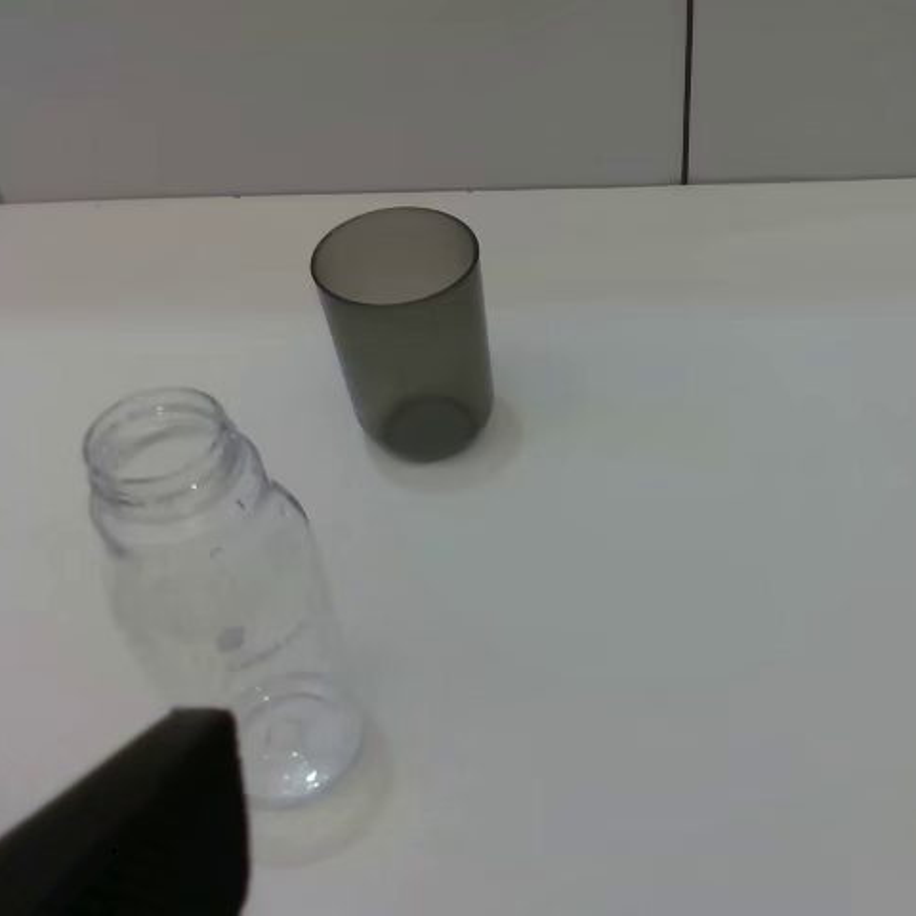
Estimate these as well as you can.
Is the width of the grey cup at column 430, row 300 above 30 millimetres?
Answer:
Yes
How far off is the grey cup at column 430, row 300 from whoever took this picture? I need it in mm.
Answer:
461 millimetres
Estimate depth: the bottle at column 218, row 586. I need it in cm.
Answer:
33.3 centimetres
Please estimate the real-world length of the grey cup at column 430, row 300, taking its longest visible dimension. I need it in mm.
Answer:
111 millimetres
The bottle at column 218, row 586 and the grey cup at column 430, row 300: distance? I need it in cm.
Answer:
16.8 centimetres
